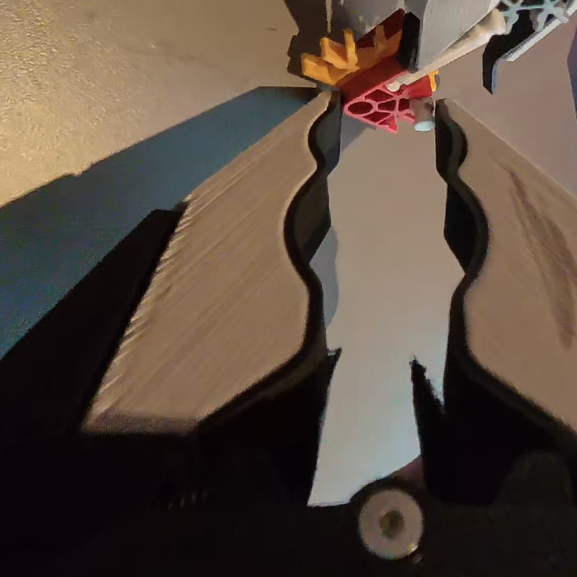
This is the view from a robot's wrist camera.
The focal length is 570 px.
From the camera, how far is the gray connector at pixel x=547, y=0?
4.3 in
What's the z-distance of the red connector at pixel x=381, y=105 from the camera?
5.5 in
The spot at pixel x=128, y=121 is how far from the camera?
4.9 in
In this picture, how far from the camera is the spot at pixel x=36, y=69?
4.4 in
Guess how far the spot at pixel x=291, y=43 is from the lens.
5.4 in
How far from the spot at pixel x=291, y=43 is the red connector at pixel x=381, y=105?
1.1 in
